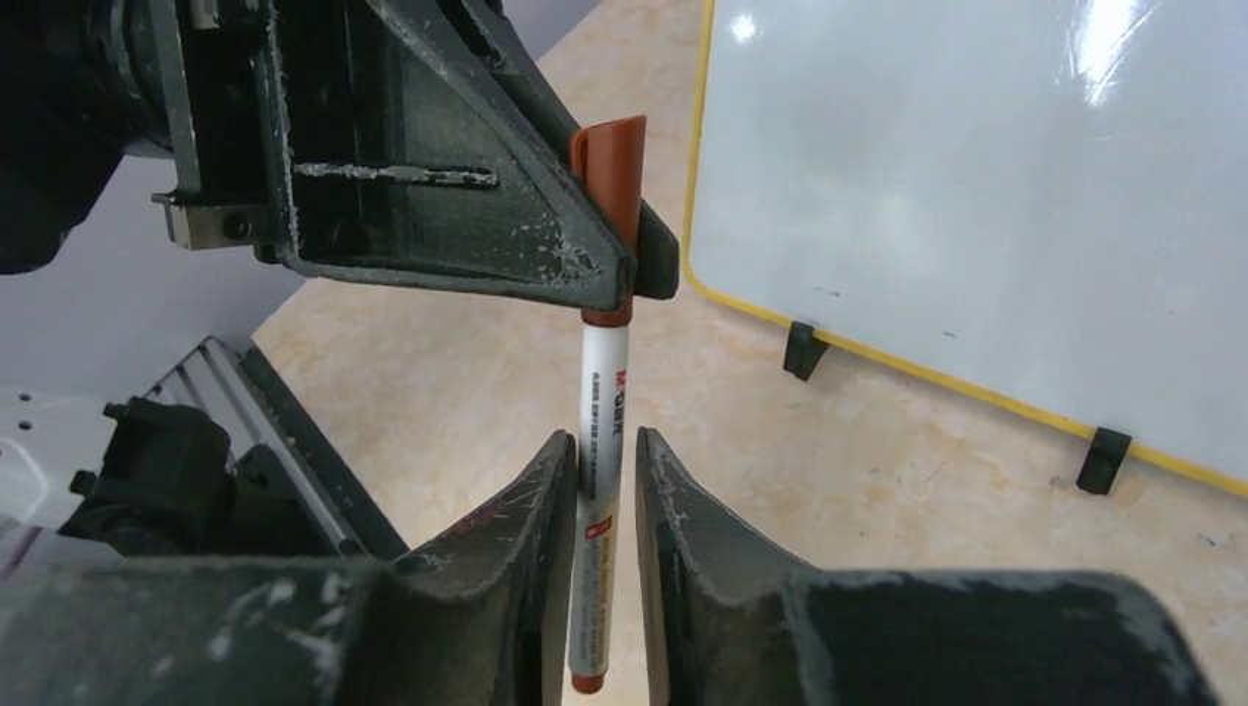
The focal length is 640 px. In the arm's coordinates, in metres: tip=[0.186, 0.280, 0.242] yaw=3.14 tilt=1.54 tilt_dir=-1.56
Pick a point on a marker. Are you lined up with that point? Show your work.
Marker: pixel (601, 383)
Where the gripper would land if lowered straight down: (607, 444)
Error right in the picture ≈ 0.007 m
Error up in the picture ≈ 0.002 m
Picture right, in the arm's axes = (cos(yaw), sin(yaw)) = (cos(3.14), sin(3.14)) = (-1.000, 0.002)
Picture up, in the arm's axes = (-sin(yaw), cos(yaw)) = (-0.002, -1.000)
Move = error right · picture right + error up · picture up = 0.007 · (-1.000, 0.002) + 0.002 · (-0.002, -1.000) = (-0.007, -0.002) m
Goal = tip + move = (0.186, 0.280) + (-0.007, -0.002) = (0.179, 0.278) m
Distance to move = √((-0.007)² + (-0.002)²) = 0.007 m
Lined up (within 0.02 m)? 0.007 < 0.02, so yes
